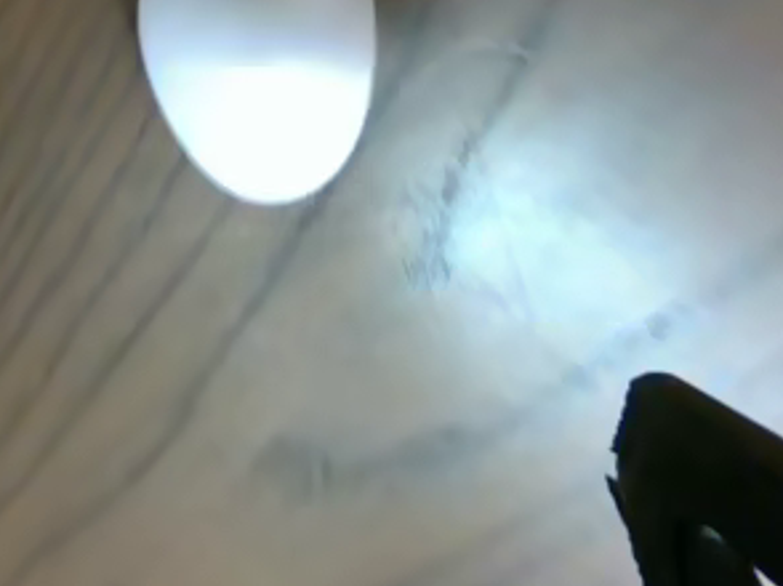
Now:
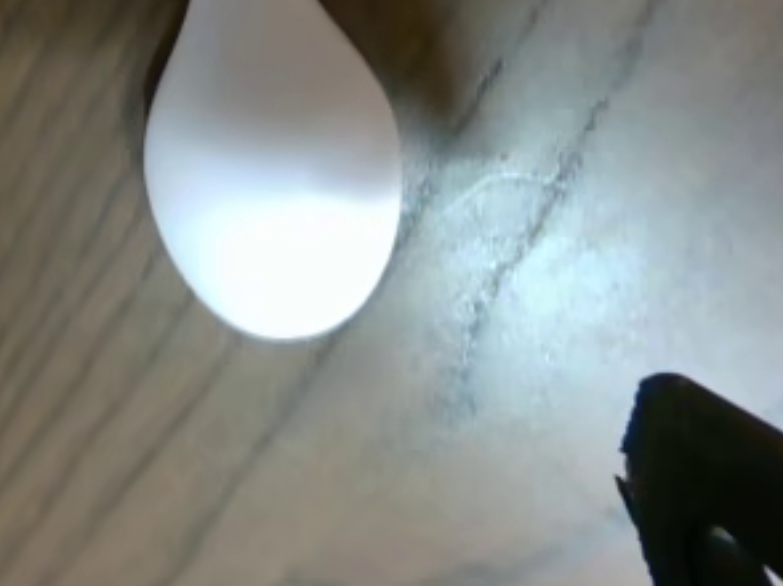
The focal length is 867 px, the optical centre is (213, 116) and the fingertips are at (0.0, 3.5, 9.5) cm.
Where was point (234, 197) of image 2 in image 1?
[221, 60]
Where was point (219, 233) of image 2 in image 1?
[209, 100]
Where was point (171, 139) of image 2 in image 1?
[164, 9]
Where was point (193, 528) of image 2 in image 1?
[187, 389]
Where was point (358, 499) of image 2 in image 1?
[340, 361]
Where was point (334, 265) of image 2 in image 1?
[314, 132]
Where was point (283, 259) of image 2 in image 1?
[268, 120]
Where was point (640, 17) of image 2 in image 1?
out of view
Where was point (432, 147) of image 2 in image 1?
[407, 14]
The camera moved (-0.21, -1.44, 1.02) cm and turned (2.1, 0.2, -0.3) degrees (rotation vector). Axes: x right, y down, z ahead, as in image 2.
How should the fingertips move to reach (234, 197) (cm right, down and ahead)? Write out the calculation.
Match in image 1: (221, 60)
Lens distortion: small
Without the rotation = (221, 60) rotated by (-2.1, -0.2, 0.3) degrees = (218, 92)
Disparity in y = 92 - 197 = -105 px
Pixels from centre = 92 - 116 = -24 px
Depth = (focal length * move down - pixels from centre * move ahead) / disparity = (867 * (-1.44) - (-24) * 1.02) / (-105) = (-1248.48 - (-24.48)) / (-105) = -1224 / (-105) = 11.7 cm
Right of the camera = (x - centre x) * depth / focal length = (234 - 213) * 11.7 / 867 = 0.3 cm
Down from the camera = (y - centre y) * depth / focal length = (197 - 116) * 11.7 / 867 = 1.1 cm
Offset = (right, down, depth) - fingertips = (0.3, 1.1, 11.7) - (0.0, 3.5, 9.5) = (0.3, -2.4, 2.2) cm
Between the fingers? no
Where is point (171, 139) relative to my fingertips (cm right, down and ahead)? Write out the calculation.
Match in image 1: (164, 9)
Lens distortion: small
Without the rotation = (164, 9) rotated by (-2.1, -0.2, 0.3) degrees = (162, 41)
Disparity in y = 41 - 139 = -98 px
Pixels from centre = 41 - 116 = -75 px
Depth = (focal length * move down - pixels from centre * move ahead) / disparity = (867 * (-1.44) - (-75) * 1.02) / (-98) = (-1248.48 - (-76.5)) / (-98) = -1171.98 / (-98) = 12.0 cm
Right of the camera = (x - centre x) * depth / focal length = (171 - 213) * 12.0 / 867 = -0.6 cm
Down from the camera = (y - centre y) * depth / focal length = (139 - 116) * 12.0 / 867 = 0.3 cm
Offset = (right, down, depth) - fingertips = (-0.6, 0.3, 12.0) - (0.0, 3.5, 9.5) = (-0.6, -3.2, 2.5) cm
Between the fingers? no
